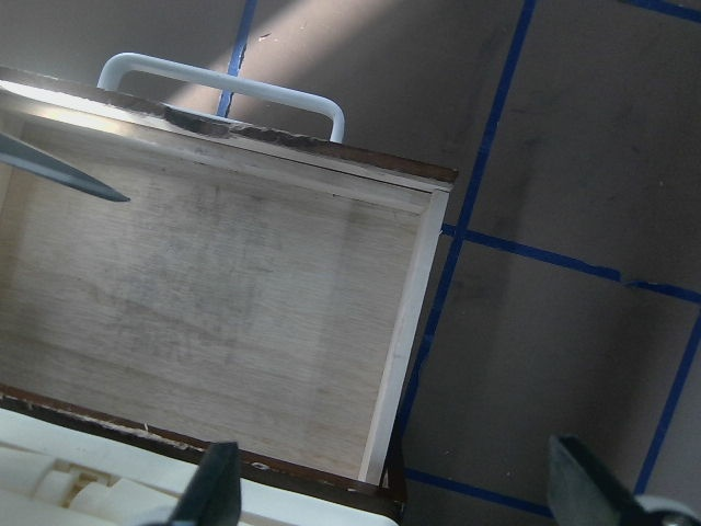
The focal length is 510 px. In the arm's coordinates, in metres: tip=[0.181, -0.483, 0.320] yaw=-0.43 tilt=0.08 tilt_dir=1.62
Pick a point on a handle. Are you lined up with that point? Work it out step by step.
Handle: pixel (125, 63)
Going straight down, the gripper lands at: (383, 336)
Offset right in the image ~ -0.165 m
Offset up in the image ~ 0.186 m
Image right, in the arm's axes = (cos(yaw), sin(yaw)) = (cos(-0.43), sin(-0.43)) = (0.909, -0.417)
Image up, in the arm's axes = (-sin(yaw), cos(yaw)) = (0.417, 0.909)
Move = offset right * image right + offset up * image up = -0.165 * (0.909, -0.417) + 0.186 * (0.417, 0.909) = (-0.072, 0.238) m
Target = tip + move = (0.181, -0.483) + (-0.072, 0.238) = (0.109, -0.245) m
Length of the move = sqrt((-0.072)**2 + 0.238**2) = 0.249 m
Lined up (within 0.02 m)? 0.249 >= 0.02, so no
